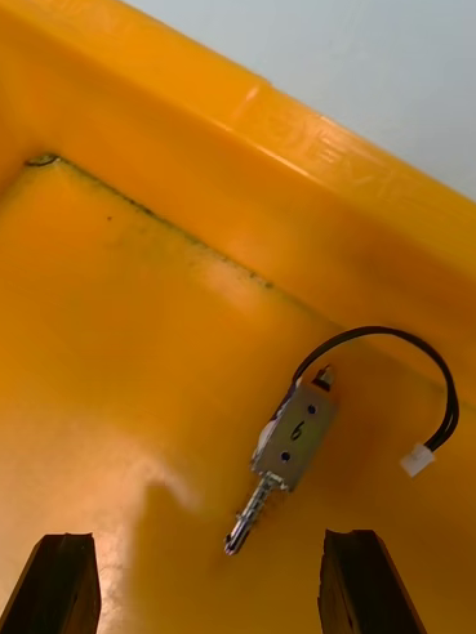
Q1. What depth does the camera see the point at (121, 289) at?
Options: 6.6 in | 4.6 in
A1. 6.6 in

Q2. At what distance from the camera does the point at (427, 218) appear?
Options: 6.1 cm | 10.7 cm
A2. 10.7 cm

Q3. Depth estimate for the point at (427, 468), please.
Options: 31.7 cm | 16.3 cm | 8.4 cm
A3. 16.3 cm

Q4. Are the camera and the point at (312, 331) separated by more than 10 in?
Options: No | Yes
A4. No

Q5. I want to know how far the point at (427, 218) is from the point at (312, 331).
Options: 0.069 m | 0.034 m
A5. 0.069 m

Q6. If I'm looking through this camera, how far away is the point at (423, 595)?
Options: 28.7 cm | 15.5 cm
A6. 15.5 cm

